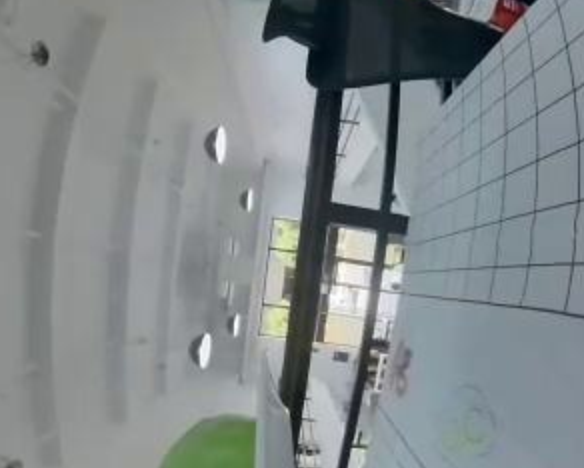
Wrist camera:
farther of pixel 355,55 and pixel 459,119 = pixel 355,55
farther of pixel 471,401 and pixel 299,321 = pixel 299,321
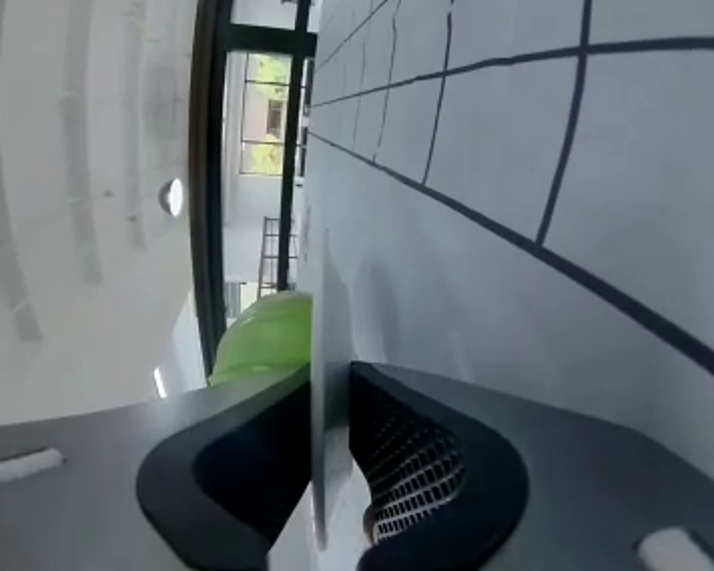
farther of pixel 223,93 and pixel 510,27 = pixel 223,93
